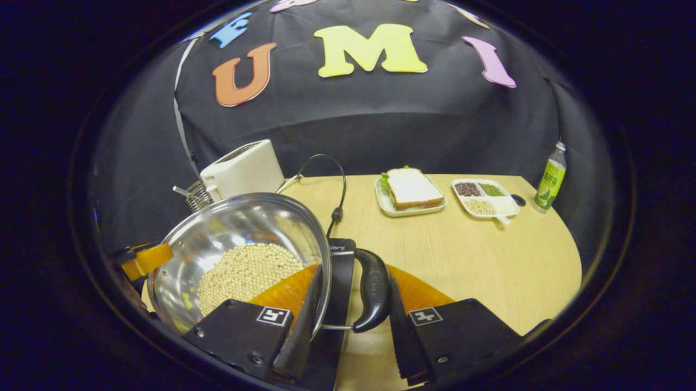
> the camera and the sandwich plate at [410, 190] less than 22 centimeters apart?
No
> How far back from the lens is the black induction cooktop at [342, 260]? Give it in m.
0.204 meters
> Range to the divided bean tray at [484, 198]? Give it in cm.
31.6 centimeters
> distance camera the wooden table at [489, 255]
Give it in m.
0.214 meters
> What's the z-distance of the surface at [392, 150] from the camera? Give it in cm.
55.6 centimeters
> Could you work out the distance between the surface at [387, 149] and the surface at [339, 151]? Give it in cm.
16.4 centimeters
